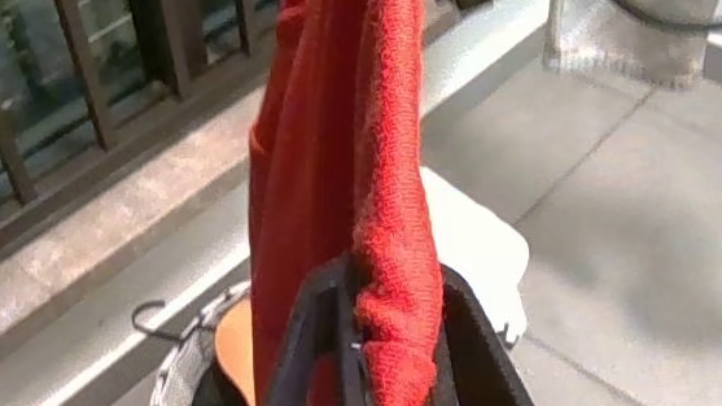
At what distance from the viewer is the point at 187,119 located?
3.834 ft

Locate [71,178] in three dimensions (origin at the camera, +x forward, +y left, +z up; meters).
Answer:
(1.063, 0.369, 0.031)

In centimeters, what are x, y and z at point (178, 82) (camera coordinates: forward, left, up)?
(116.3, 25.1, 16.1)

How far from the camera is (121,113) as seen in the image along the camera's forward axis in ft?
3.783

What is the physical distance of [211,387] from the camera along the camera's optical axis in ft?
2.857

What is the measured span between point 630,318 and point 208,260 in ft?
2.132

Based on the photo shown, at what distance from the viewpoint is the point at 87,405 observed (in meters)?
1.148

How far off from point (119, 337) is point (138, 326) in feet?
0.098

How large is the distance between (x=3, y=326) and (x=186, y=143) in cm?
36.1

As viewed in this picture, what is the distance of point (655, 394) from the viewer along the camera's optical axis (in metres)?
1.209

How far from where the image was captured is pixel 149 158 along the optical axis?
1145 mm

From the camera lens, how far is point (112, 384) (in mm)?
1169

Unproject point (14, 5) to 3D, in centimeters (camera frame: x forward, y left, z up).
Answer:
(98.6, 40.2, 22.6)

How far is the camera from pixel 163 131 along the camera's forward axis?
3.759 ft

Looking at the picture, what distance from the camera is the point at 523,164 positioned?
155.9 centimetres
